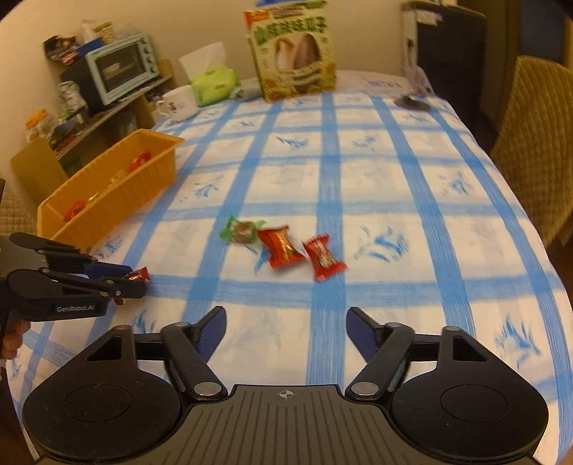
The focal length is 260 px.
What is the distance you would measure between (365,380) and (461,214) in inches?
11.30

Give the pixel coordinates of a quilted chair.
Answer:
[534,143]

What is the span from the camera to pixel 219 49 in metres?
0.595

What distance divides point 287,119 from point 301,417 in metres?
0.532

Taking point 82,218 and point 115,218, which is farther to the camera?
point 115,218

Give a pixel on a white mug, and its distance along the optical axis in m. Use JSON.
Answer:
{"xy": [177, 102], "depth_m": 0.564}

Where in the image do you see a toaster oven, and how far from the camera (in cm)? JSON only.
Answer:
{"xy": [122, 72], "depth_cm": 92.0}

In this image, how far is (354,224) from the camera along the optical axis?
277 mm

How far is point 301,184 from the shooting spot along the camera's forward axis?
33.7cm

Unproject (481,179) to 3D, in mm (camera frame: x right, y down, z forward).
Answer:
(280, -98, 300)

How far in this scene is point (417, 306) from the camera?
20.6cm

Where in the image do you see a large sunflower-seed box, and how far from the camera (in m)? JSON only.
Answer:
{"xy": [295, 59], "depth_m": 0.508}

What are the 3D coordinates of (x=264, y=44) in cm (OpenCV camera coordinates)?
(-4.7, -44.7, 46.5)

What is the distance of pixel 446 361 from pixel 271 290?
0.616 feet

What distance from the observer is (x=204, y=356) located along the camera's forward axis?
0.094 m

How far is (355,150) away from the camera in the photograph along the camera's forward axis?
0.377 m

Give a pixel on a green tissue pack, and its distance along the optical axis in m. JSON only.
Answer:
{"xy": [214, 84], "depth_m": 0.636}

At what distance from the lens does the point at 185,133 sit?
1.771ft

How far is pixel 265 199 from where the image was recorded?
0.326m

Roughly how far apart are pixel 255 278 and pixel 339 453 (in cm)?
21.7

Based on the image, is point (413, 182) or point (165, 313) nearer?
point (165, 313)

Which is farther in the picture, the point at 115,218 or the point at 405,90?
the point at 405,90
